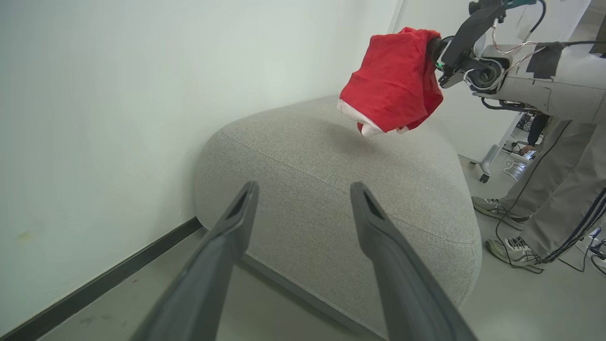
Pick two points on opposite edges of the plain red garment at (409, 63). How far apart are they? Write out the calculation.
Physical size ≈ 17.0 cm
Opposite edges: (376, 124), (428, 30)
Size in pixels = sqrt((428 - 376)^2 + (124 - 30)^2) = 107 px
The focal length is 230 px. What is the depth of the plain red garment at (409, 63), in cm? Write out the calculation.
Distance = focal length * physical size / size in pixels = 230 * 17.0 / 107 = 36.5 cm
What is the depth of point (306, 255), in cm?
41.6
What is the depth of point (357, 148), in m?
0.464
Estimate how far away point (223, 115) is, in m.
0.534
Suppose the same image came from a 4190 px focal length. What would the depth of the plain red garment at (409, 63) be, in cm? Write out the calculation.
Distance = focal length * physical size / size in pixels = 4190 * 17.0 / 107 = 665.7 cm
